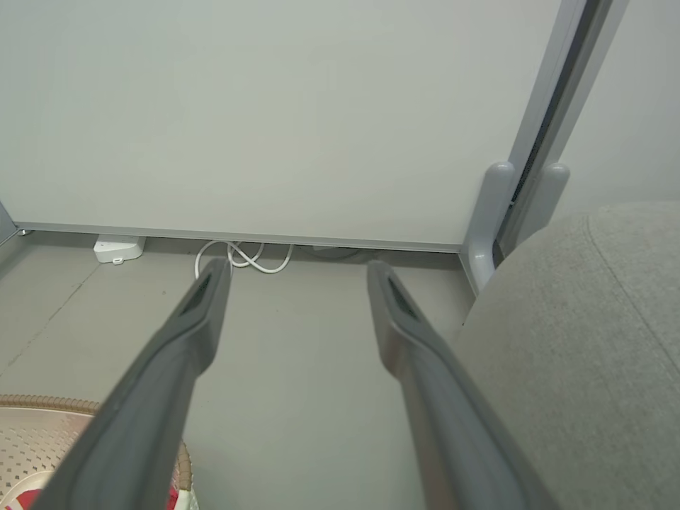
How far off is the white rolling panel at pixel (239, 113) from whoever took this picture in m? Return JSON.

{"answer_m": 0.498}

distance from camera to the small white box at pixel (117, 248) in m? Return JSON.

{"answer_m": 0.673}

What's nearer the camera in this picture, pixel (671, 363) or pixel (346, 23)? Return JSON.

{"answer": "pixel (671, 363)"}

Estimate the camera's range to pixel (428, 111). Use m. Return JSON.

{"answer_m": 0.493}

